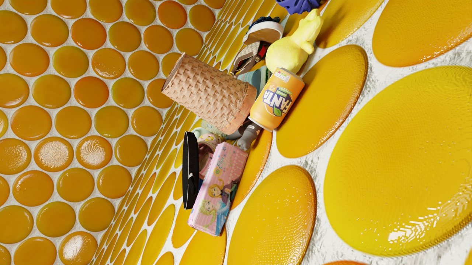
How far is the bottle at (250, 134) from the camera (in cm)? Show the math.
Opposite edges: (257, 124), (240, 149)
Actual size across the view ≈ 7.8 cm
Size in pixels = √((257 - 240)² + (149 - 124)²) = 30 px
Focal length ≈ 340 px
Distance = focal length × actual size / size in pixels = 340 × 7.8 / 30 = 88.4 cm
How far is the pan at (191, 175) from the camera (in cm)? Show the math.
Opposite edges: (190, 132), (190, 208)
Actual size across the view ≈ 20.8 cm
Size in pixels = 208 - 132 = 76 px
Distance = focal length × actual size / size in pixels = 340 × 20.8 / 76 = 93.1 cm
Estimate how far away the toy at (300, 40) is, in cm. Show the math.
Opposite edges: (267, 68), (323, 21)
Actual size across the view ≈ 18.5 cm
Size in pixels = √((323 - 267)² + (68 - 21)²) = 73 px
Distance = focal length × actual size / size in pixels = 340 × 18.5 / 73 = 86.2 cm
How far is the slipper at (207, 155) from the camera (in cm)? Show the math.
Opposite edges: (220, 137), (199, 178)
Actual size across the view ≈ 14.5 cm
Size in pixels = √((220 - 199)² + (178 - 137)²) = 46 px
Distance = focal length × actual size / size in pixels = 340 × 14.5 / 46 = 107.2 cm
